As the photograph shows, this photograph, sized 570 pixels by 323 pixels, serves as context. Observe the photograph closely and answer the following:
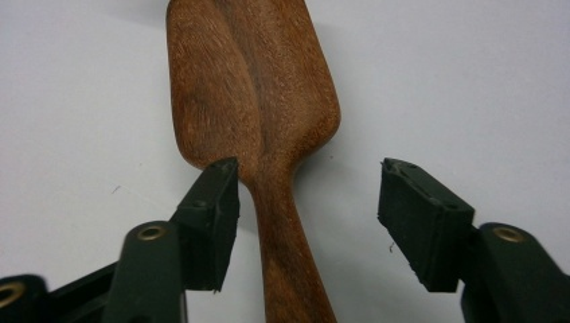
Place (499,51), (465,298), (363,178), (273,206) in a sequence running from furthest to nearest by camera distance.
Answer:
1. (499,51)
2. (363,178)
3. (273,206)
4. (465,298)

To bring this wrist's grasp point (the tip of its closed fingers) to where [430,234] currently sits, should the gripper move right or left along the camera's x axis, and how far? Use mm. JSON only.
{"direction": "right", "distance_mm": 27}

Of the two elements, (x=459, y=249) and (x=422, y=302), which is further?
(x=422, y=302)

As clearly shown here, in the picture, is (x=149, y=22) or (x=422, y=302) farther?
(x=149, y=22)

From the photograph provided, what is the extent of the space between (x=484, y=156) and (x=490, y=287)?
11.8 centimetres

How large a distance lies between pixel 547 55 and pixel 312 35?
149mm

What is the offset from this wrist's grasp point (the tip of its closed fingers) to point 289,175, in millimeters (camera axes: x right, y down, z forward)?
(-7, 0, 15)

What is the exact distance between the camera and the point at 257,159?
0.127m

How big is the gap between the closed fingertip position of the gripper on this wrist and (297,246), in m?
0.028

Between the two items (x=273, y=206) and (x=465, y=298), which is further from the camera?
(x=273, y=206)

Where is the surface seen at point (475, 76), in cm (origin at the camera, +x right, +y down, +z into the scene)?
(11.6, -5.2, 17.7)

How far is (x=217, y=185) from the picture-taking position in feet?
0.264

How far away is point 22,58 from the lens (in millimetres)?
238

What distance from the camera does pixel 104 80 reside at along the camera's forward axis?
21.4cm

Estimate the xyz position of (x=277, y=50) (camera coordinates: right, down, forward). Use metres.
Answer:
(-0.003, -0.055, 0.146)

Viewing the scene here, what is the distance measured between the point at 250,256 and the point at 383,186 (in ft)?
0.247

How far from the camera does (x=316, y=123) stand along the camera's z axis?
0.437 ft

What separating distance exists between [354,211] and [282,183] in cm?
4.3

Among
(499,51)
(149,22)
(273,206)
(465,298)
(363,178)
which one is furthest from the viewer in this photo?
(149,22)

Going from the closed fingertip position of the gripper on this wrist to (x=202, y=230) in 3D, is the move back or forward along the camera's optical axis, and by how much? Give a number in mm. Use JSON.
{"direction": "back", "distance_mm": 46}

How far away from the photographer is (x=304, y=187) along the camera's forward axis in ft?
0.506

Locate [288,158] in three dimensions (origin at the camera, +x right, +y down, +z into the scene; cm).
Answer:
(0.2, -0.1, 12.8)

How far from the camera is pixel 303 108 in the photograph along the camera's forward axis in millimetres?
134

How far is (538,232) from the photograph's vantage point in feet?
0.428

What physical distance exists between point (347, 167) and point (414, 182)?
2.99 inches

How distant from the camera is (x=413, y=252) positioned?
0.080 meters

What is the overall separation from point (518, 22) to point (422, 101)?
0.319ft
